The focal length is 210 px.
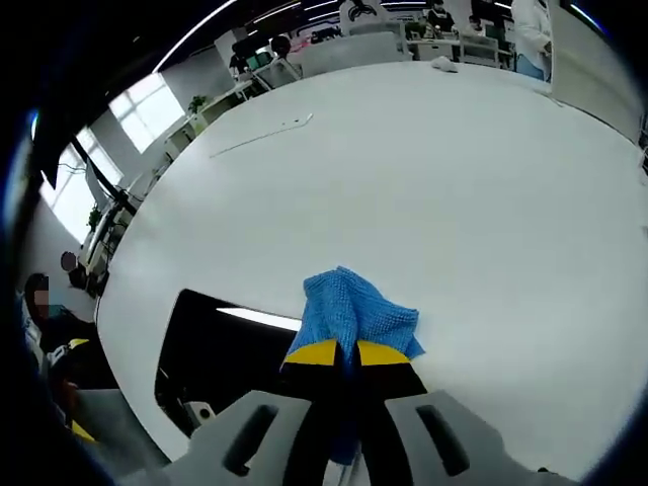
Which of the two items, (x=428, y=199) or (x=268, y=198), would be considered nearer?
(x=428, y=199)

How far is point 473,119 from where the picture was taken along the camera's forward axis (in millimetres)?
243

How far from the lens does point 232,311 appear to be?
0.172 meters

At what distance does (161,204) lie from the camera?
0.433 m

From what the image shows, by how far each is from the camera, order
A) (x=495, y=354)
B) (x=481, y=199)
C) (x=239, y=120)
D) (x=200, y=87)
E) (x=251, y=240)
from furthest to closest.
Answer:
(x=200, y=87) > (x=239, y=120) > (x=251, y=240) > (x=481, y=199) > (x=495, y=354)

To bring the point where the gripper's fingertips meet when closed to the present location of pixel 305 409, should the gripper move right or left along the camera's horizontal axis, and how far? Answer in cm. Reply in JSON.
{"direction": "left", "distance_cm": 2.1}

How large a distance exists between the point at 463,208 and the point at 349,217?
0.354 ft

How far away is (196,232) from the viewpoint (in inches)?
10.78

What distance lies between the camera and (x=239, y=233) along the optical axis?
0.773ft

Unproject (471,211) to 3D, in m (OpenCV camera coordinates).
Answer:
(0.123, -0.033, 0.163)

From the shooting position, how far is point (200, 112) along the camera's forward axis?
8.080ft

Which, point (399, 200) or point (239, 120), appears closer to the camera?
point (399, 200)

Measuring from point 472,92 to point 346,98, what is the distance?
0.298m

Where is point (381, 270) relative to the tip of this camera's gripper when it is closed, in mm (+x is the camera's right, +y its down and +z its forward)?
(24, -37, 33)

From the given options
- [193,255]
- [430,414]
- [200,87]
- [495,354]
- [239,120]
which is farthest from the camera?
[200,87]

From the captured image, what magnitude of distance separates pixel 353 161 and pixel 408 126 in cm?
11.5

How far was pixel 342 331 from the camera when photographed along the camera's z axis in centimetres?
10.7

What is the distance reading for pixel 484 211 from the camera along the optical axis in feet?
0.520

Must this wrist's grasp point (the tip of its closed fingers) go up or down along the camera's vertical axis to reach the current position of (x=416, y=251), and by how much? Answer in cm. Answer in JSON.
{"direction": "up", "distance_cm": 5.2}

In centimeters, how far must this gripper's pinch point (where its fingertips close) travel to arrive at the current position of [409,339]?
3.6

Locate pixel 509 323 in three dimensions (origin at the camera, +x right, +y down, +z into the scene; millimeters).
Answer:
(123, 54, 105)

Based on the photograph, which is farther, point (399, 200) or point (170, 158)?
point (170, 158)

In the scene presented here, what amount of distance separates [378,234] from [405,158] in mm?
113

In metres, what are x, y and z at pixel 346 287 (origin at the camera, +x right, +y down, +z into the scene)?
(0.007, 0.025, 0.129)

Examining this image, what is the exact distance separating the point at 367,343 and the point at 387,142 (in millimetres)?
249

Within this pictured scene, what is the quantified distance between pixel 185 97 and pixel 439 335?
5.860 metres

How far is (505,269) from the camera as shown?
126mm
